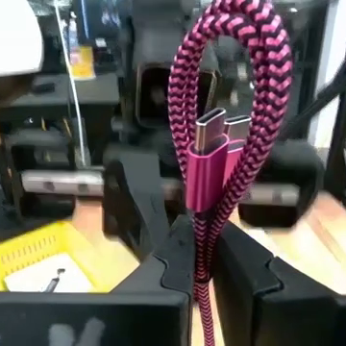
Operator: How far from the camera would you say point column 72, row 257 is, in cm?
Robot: 42.8 cm, roughly.
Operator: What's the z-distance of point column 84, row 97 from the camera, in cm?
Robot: 94.1 cm from the camera.
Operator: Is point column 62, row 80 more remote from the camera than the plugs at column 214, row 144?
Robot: Yep
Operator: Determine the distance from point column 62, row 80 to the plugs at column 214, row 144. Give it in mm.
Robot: Just about 1153 mm.
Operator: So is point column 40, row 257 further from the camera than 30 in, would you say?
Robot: Nope
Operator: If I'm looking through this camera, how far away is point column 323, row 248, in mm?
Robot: Looks like 481 mm.
